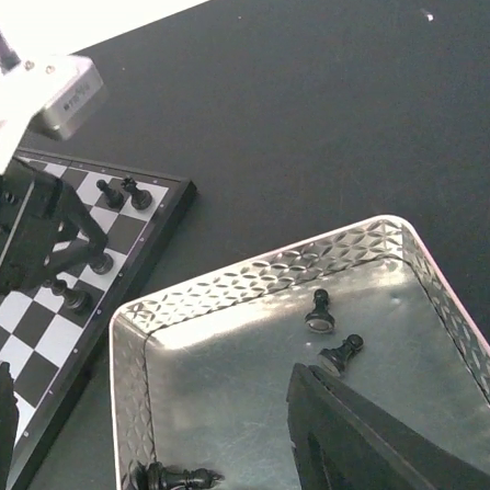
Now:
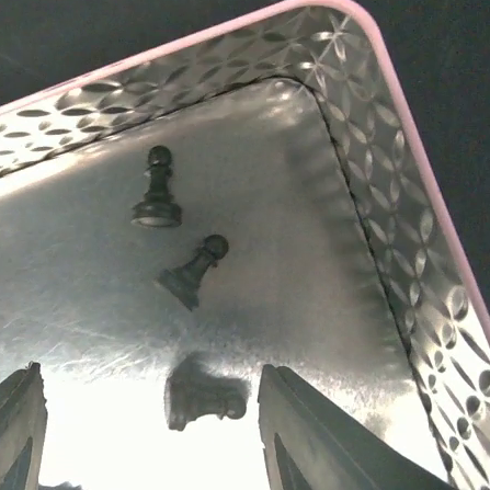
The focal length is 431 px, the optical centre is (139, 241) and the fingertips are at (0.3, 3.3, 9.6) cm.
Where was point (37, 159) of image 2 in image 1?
[254, 296]
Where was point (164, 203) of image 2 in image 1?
[323, 314]
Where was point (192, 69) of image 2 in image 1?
[334, 249]
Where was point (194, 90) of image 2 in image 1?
[338, 262]
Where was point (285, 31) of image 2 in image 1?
[379, 232]
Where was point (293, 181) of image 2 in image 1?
[403, 312]
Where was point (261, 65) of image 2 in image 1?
[374, 249]
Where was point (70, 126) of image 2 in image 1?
[275, 276]
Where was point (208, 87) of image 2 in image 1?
[345, 260]
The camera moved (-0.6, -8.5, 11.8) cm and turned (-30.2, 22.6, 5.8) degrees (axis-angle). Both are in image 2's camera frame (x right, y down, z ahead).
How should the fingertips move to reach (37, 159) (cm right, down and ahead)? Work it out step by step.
In image 1: (254, 296)
Lens distortion: small
Without the rotation = (254, 296) rotated by (30.2, -22.6, -5.8) degrees = (72, 54)
Parallax in y = 54 - 159 = -105 px
Pixels from centre = 54 - 241 = -187 px
Depth = (focal length * move down - pixels from centre * move ahead) / parallax = (431 * (-8.5) - (-187) * 11.8) / (-105) = (-3663.5 - (-2206.6)) / (-105) = -1456.9 / (-105) = 13.9 cm
Right of the camera = (x - centre x) * depth / focal length = (37 - 139) * 13.9 / 431 = -3.3 cm
Down from the camera = (y - centre y) * depth / focal length = (159 - 241) * 13.9 / 431 = -2.6 cm
From the fingertips = (right, down, depth) - fingertips = (-3.3, -2.6, 13.9) - (0.3, 3.3, 9.6) = (-3.6, -5.9, 4.3) cm
If I closed now, would that point be between the fingertips? no
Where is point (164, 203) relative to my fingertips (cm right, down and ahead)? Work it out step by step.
In image 1: (323, 314)
Lens distortion: small
Without the rotation = (323, 314) rotated by (30.2, -22.6, -5.8) degrees = (139, 70)
Parallax in y = 70 - 203 = -133 px
Pixels from centre = 70 - 241 = -171 px
Depth = (focal length * move down - pixels from centre * move ahead) / parallax = (431 * (-8.5) - (-171) * 11.8) / (-133) = (-3663.5 - (-2017.8)) / (-133) = -1645.7 / (-133) = 12.4 cm
Right of the camera = (x - centre x) * depth / focal length = (164 - 139) * 12.4 / 431 = 0.7 cm
Down from the camera = (y - centre y) * depth / focal length = (203 - 241) * 12.4 / 431 = -1.1 cm
From the fingertips = (right, down, depth) - fingertips = (0.7, -1.1, 12.4) - (0.3, 3.3, 9.6) = (0.4, -4.4, 2.8) cm
If I closed now, would that point be between the fingertips? no
